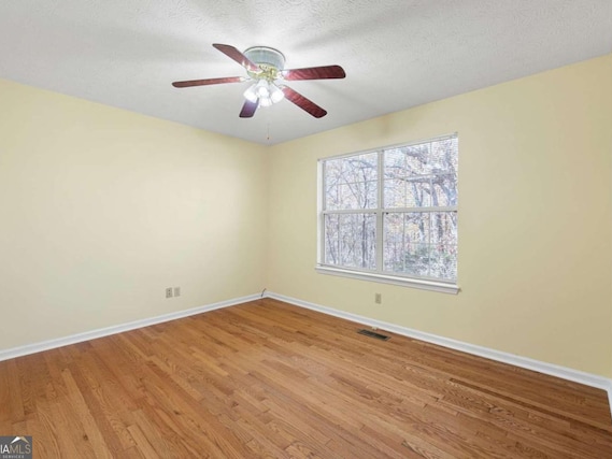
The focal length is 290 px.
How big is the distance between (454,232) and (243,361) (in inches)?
95.2

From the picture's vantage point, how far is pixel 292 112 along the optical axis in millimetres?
3356

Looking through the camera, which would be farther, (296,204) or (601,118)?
(296,204)

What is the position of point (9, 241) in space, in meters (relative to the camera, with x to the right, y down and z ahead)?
(-2.70, 0.11, 2.67)

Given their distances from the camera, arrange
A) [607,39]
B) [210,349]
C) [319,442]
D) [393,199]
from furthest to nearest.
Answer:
[393,199] > [210,349] > [607,39] > [319,442]

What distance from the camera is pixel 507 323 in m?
2.60

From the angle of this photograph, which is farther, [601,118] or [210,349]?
[210,349]

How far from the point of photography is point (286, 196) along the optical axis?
15.1 ft

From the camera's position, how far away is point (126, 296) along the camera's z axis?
11.1 feet

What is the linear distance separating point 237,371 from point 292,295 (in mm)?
2096

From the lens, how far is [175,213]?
379 cm

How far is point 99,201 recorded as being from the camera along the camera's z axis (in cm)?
317

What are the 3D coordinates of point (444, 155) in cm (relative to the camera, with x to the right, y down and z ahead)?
(146, -78, 306)

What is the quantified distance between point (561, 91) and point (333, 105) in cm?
197

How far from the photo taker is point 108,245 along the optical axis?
3244 mm

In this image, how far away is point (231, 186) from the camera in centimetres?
439

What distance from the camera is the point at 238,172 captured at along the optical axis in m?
4.46

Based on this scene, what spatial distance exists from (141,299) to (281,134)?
9.29ft

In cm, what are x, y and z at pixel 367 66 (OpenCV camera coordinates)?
(50, -133, 237)

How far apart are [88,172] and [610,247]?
4.71 m

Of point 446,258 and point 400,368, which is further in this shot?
point 446,258

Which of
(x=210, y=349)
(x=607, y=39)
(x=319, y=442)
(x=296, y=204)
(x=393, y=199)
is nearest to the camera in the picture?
(x=319, y=442)

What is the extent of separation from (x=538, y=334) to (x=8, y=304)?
4669 mm
